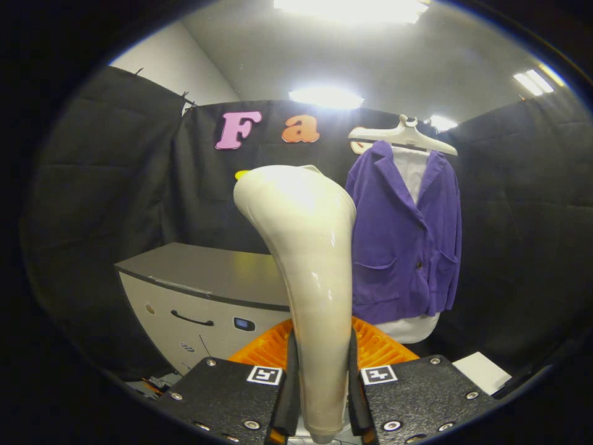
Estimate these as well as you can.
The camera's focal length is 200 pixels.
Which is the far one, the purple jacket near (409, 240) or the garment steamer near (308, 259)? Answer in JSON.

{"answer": "purple jacket"}

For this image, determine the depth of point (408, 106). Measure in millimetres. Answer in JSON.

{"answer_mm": 2149}

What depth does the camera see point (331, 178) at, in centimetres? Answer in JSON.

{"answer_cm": 111.0}

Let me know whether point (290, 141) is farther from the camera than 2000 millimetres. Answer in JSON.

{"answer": false}

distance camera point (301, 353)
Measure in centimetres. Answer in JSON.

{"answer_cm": 9.9}

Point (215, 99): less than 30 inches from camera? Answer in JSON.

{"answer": false}

